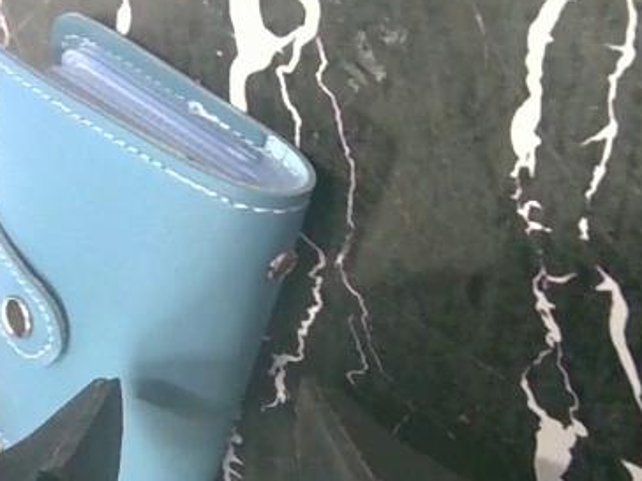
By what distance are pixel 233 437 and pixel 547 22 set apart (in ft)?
0.360

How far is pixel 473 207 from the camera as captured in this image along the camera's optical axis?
12.5cm

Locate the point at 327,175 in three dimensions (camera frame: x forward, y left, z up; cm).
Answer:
(13.9, -0.1, 1.1)

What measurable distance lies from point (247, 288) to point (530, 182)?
0.050 m

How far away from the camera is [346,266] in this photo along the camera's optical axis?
0.465 ft

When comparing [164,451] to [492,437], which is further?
[164,451]

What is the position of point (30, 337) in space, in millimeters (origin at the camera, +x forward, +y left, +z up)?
(160, 64, -21)

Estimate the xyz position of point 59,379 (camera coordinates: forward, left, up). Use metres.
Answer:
(0.161, 0.058, -0.031)

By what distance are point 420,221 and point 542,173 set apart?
22 millimetres

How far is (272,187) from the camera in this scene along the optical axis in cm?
13.1

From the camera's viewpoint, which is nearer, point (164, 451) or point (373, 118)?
point (373, 118)

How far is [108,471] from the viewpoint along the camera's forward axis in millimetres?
127

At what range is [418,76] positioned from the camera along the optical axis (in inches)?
4.90

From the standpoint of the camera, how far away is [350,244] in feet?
0.460

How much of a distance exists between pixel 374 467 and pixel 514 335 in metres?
0.043

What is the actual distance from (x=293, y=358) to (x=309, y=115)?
1.94 inches

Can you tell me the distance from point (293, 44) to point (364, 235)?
3.5 cm

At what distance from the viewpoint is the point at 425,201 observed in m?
0.129

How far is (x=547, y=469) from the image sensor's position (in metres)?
0.129

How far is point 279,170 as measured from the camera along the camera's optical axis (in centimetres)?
13.7
